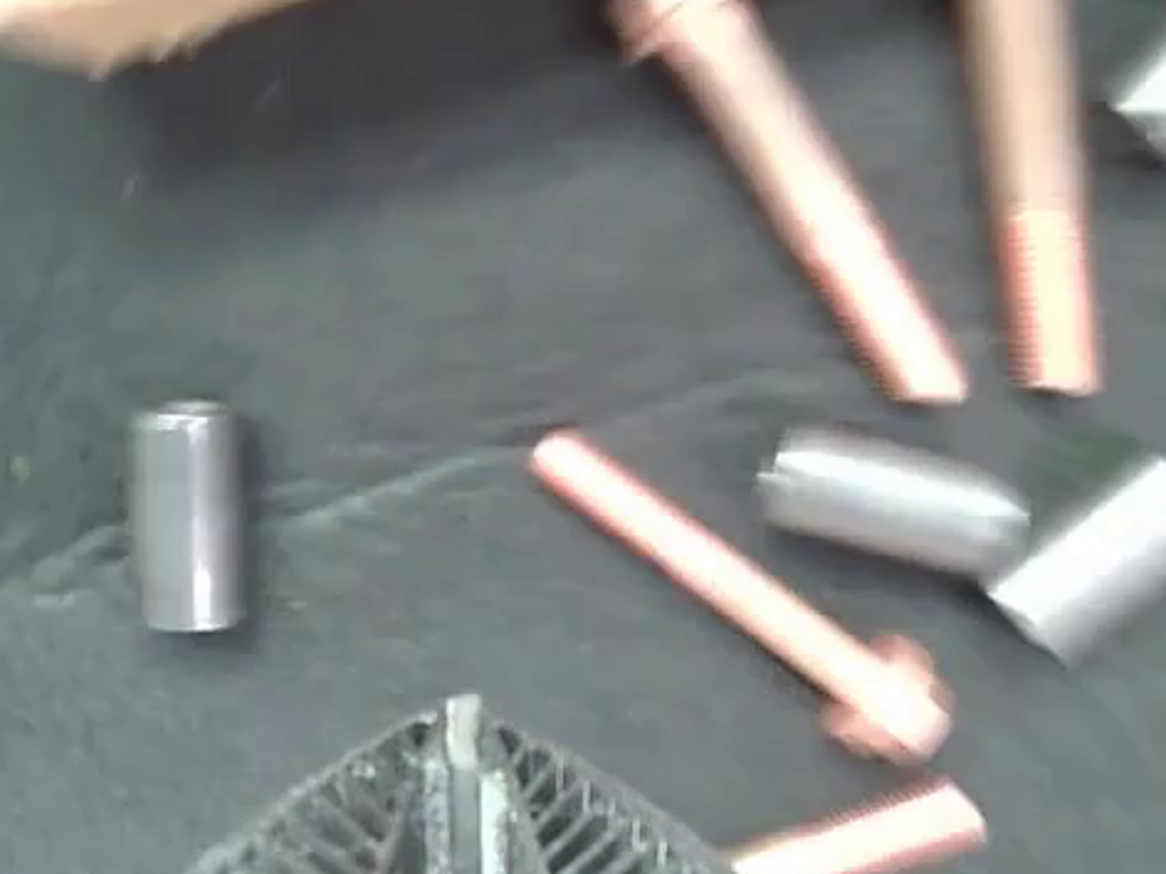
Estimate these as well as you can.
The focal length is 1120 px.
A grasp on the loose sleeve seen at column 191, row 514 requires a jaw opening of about 0.02 meters.
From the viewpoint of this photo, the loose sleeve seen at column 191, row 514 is 0.17 meters away.
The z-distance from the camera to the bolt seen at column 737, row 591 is 0.17 meters.
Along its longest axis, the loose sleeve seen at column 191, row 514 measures 0.04 meters.
